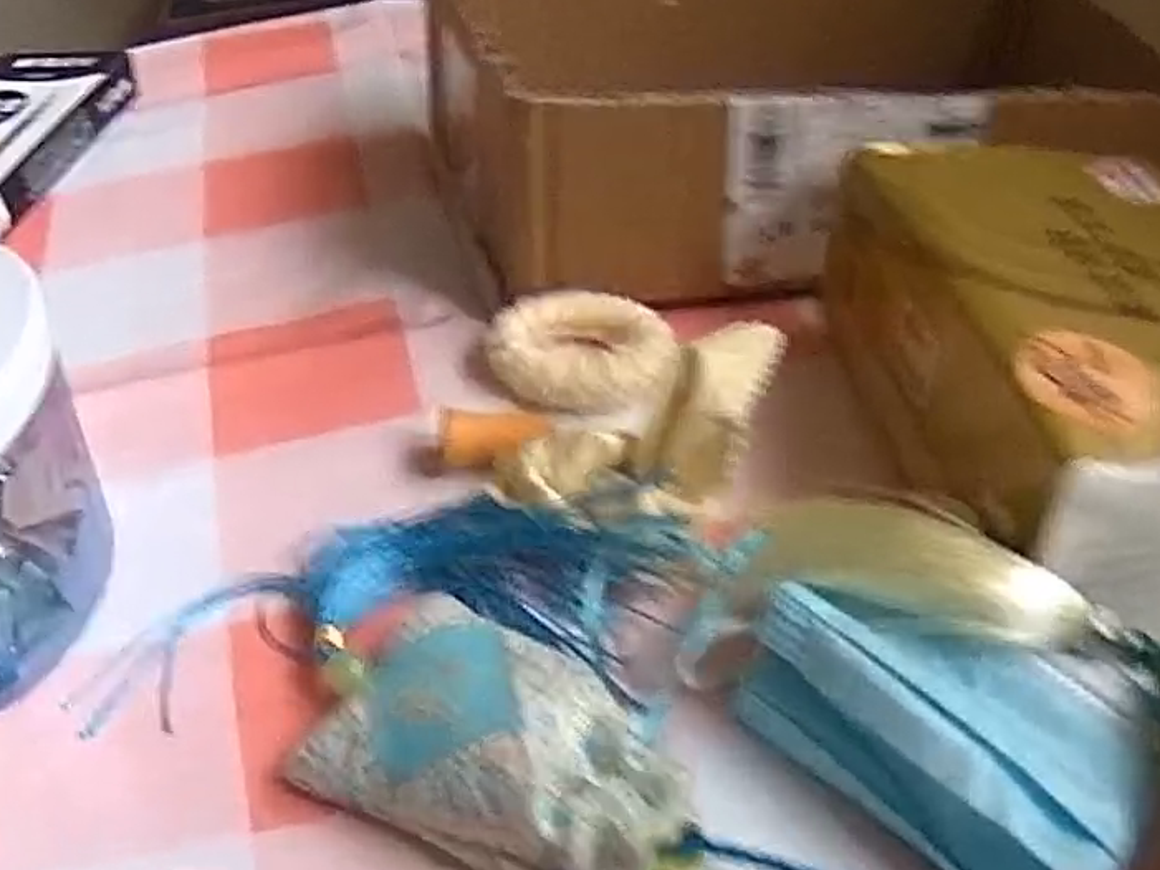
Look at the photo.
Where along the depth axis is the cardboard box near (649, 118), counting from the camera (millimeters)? Close to 297 mm.
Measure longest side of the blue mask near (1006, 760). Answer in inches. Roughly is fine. About 3 in, I think.
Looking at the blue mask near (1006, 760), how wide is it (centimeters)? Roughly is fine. I'd say 4 cm.
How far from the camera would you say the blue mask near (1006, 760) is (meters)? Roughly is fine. Somewhere near 0.21 m.
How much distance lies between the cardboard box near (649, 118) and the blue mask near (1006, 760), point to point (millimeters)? Approximately 184 mm.
